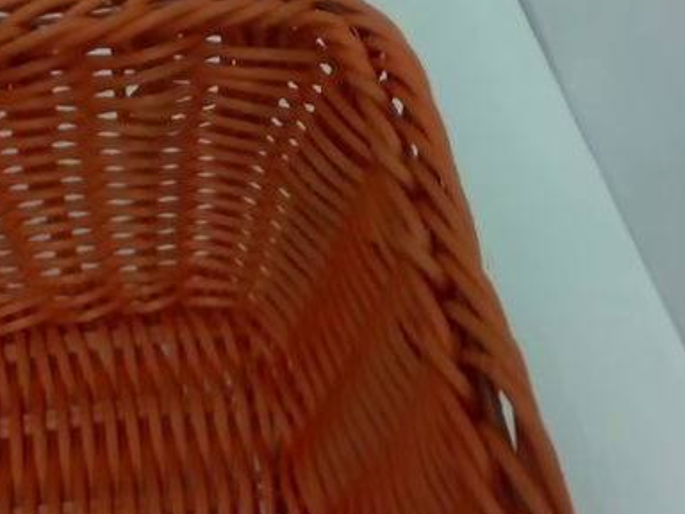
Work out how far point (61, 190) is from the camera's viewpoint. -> 10.4 inches
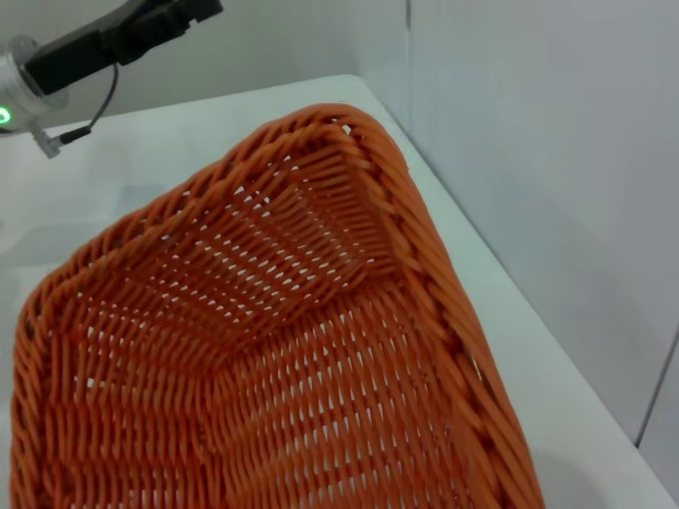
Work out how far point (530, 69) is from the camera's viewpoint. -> 16.3 inches
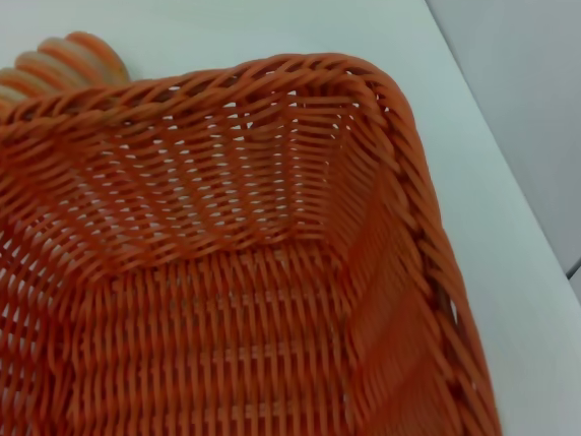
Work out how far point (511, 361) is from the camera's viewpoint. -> 12.2 inches
